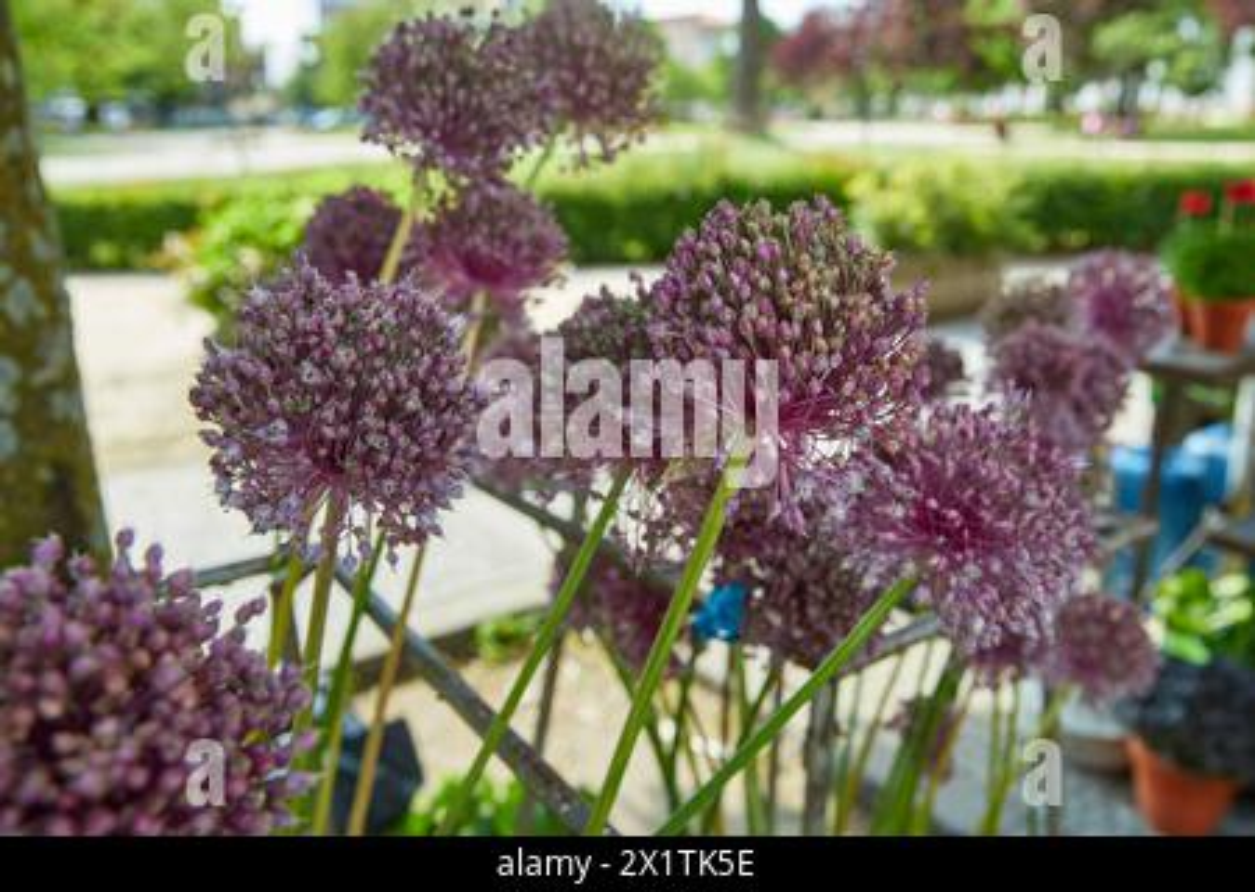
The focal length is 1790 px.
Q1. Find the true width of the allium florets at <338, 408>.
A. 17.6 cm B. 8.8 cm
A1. B.

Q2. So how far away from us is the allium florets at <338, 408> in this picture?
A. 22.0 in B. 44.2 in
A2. A.

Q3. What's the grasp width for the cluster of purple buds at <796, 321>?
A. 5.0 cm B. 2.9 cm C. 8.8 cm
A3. C.

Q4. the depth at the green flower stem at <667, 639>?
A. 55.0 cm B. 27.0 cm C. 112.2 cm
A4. A.

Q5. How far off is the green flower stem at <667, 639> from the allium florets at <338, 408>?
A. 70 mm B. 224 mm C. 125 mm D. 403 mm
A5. C.

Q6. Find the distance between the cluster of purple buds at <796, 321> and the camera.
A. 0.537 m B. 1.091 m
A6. A.

